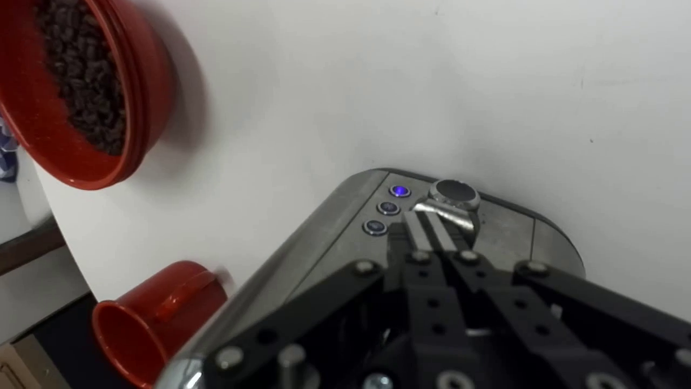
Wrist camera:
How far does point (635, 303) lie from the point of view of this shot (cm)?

10.5 cm

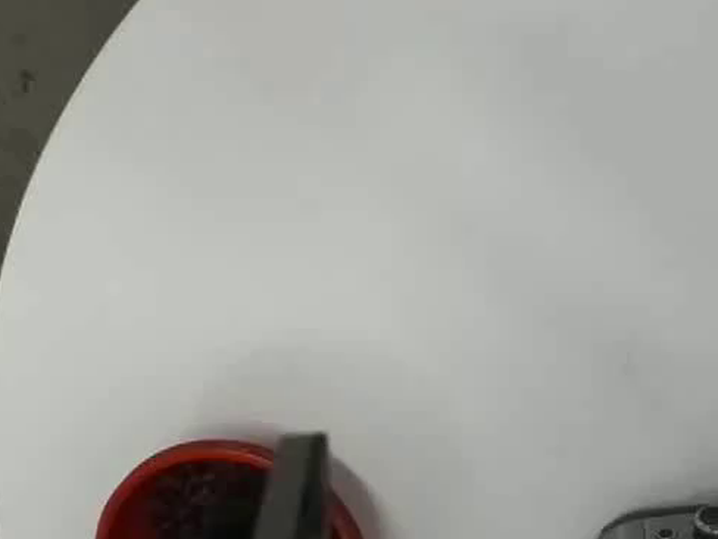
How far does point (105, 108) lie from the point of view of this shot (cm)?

64.1 cm

